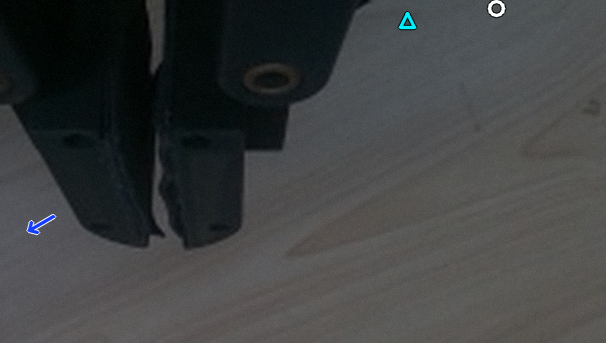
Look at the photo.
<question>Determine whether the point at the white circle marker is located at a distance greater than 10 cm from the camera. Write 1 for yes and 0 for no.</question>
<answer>1</answer>
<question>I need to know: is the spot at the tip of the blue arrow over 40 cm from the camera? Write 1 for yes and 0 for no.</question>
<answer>0</answer>
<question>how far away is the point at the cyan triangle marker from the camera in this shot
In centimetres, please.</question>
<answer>approx. 18.1 cm</answer>
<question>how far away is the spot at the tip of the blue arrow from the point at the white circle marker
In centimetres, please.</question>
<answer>approx. 14.0 cm</answer>
